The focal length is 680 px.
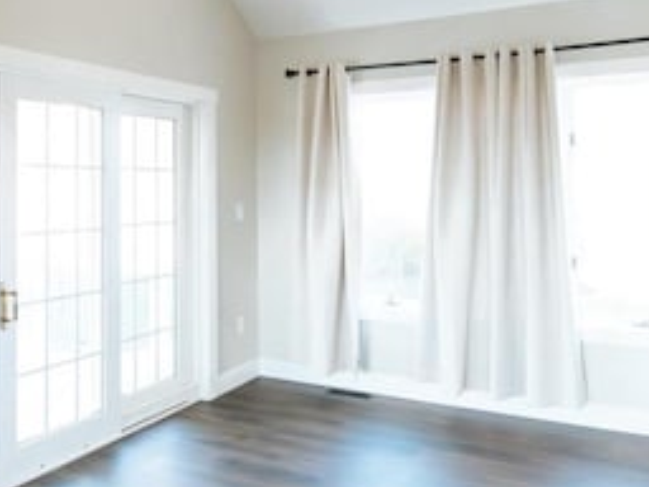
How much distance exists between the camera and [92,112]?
385cm

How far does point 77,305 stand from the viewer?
3.88 m

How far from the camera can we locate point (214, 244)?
15.8ft

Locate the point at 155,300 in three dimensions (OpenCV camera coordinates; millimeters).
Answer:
(-1116, 348, 4542)

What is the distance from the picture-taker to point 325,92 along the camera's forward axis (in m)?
4.80

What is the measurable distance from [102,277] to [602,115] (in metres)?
3.21

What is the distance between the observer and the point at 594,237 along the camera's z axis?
14.0ft

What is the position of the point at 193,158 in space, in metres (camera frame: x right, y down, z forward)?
(-0.93, -0.63, 4.78)

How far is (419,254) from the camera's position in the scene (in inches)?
191

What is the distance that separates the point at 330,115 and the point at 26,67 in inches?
83.9

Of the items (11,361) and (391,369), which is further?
(391,369)

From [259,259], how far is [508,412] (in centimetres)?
212

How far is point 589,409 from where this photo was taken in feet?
14.0

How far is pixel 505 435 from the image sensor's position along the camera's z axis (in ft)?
13.6

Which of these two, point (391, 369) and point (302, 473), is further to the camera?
point (391, 369)

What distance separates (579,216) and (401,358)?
61.8 inches

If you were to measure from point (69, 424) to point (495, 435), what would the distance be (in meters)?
2.43

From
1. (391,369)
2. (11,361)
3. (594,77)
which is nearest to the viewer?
(11,361)

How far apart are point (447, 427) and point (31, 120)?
2.98 meters

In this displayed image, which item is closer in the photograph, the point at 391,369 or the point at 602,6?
the point at 602,6

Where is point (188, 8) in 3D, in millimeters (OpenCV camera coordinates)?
(-917, -1601, 4416)

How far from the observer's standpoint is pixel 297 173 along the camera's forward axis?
199 inches

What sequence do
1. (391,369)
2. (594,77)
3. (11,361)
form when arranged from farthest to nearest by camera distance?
(391,369) → (594,77) → (11,361)
